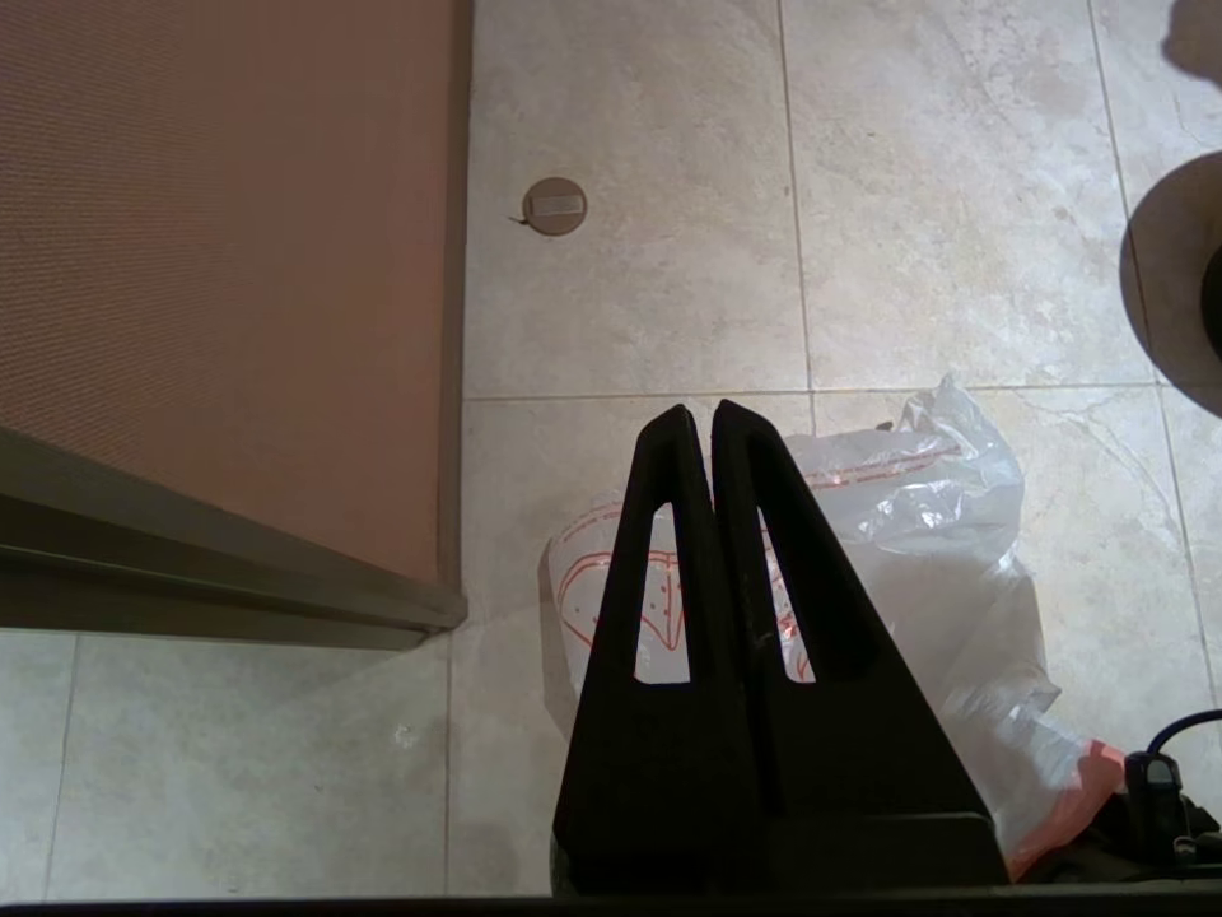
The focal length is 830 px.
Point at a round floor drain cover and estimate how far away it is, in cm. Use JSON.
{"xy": [554, 201], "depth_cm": 74.7}
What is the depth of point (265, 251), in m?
0.334
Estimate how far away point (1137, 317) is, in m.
0.722
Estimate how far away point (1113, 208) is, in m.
0.739
